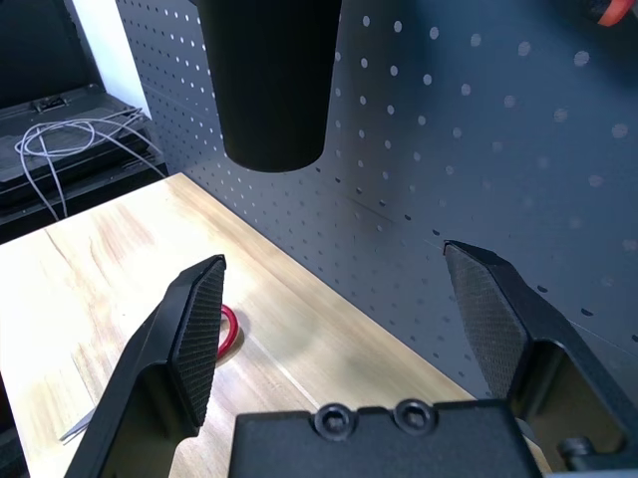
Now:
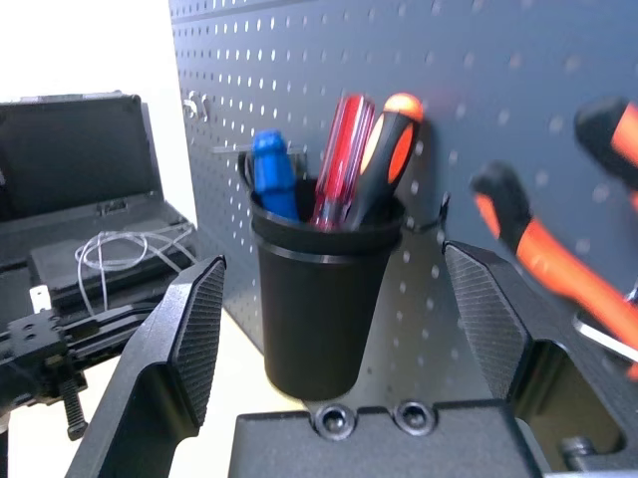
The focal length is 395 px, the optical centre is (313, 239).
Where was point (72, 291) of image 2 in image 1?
[21, 184]
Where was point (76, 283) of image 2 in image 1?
[23, 174]
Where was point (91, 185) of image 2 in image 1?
[17, 80]
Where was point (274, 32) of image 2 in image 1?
out of view
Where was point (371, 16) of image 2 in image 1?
out of view
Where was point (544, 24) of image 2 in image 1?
out of view
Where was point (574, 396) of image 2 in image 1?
on the gripper
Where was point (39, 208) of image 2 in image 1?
out of view
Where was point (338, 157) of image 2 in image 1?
out of view
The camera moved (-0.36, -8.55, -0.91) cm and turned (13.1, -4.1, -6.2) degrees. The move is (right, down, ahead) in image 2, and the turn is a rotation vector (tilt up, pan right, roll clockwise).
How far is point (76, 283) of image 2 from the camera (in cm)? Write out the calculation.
In image 1: (23, 174)
Lens distortion: small
With the camera's turn undone = (23, 174) rotated by (-13.1, 4.1, 6.2) degrees = (73, 238)
Parallax in y = 238 - 283 = -45 px
Pixels from centre = 238 - 239 = -1 px
Depth = (focal length · move down - pixels from centre · move ahead) / parallax = (395 · (-8.55) - (-1) · (-0.91)) / (-45) = (-3377.25 - 0.91) / (-45) = -3378.16 / (-45) = 75.1 cm
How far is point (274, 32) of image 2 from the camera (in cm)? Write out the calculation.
In image 1: out of view, so can't triangulate
Depth ≈ 32.5 cm
